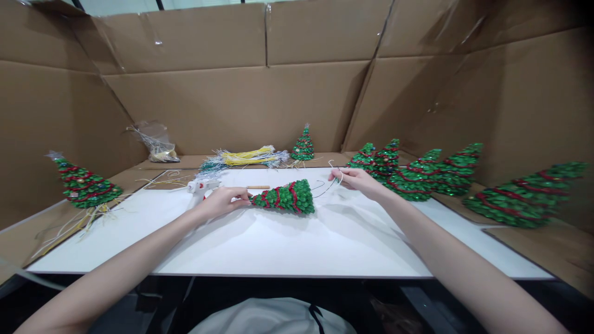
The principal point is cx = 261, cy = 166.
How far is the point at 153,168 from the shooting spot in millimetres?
605

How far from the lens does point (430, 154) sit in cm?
32.5

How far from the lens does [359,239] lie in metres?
0.282

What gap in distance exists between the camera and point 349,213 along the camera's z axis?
1.131 feet

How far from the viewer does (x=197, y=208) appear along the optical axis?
291 millimetres

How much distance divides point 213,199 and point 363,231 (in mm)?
320

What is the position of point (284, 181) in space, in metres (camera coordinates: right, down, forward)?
(0.078, 0.068, 0.487)

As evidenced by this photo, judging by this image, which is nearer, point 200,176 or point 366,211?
point 366,211

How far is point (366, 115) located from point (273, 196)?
1.950 ft

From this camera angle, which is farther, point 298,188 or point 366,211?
point 366,211

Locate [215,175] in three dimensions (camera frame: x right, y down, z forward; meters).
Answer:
(-0.169, 0.048, 0.534)

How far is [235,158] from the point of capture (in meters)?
0.582

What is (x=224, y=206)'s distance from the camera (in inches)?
11.89

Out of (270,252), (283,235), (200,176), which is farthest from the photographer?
(200,176)

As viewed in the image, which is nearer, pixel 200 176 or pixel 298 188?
pixel 298 188

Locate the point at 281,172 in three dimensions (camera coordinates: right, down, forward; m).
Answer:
(0.073, 0.031, 0.544)

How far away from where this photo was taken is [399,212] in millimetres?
256

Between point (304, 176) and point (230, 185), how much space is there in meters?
0.254

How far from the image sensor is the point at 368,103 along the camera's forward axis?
1.834ft

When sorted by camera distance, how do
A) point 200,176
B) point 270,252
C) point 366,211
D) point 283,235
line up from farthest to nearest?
point 200,176, point 366,211, point 283,235, point 270,252

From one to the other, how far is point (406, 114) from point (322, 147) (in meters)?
0.341

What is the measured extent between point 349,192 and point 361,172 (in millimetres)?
127

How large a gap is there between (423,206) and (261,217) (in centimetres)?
40.2
